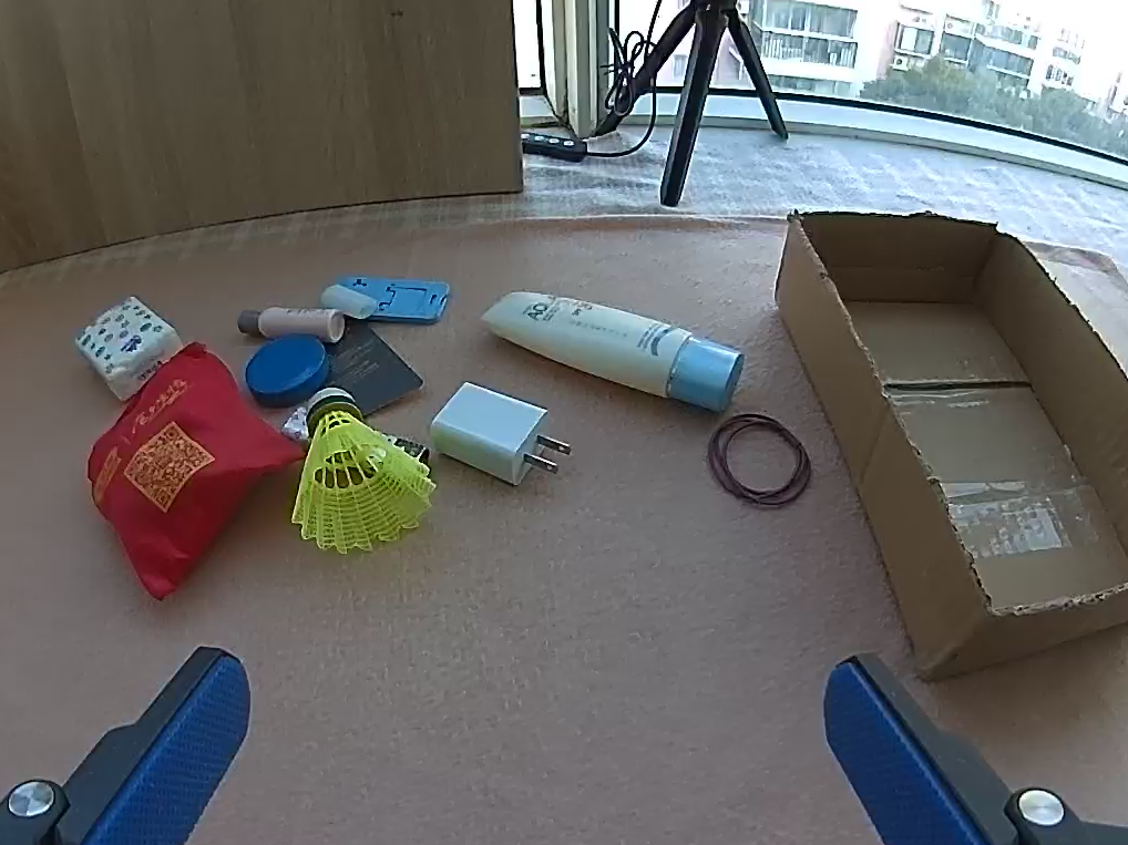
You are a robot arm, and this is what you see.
(1) How far from the camera would you say the tripod is, in metres? Number only.
Solution: 0.433
(2) The yellow shuttlecock or the dark card, which one's closer?
Solution: yellow shuttlecock
(3) What gripper opening do I need for the yellow shuttlecock, in metres? Number only.
Solution: 0.058
(4) Determine whether the white charger plug is narrower than 0.09 m. Reply YES or NO.
Solution: YES.
(5) Can you estimate how far the blue phone stand @ (x=403, y=300) is from the small pink bottle @ (x=298, y=322), in metres? Number only.
Solution: 0.067
(6) What's your best estimate of how long the white charger plug is, in metres? Number only.
Solution: 0.062
(7) Next: the red bag or the blue phone stand, which is closer to the camera?
Solution: red bag
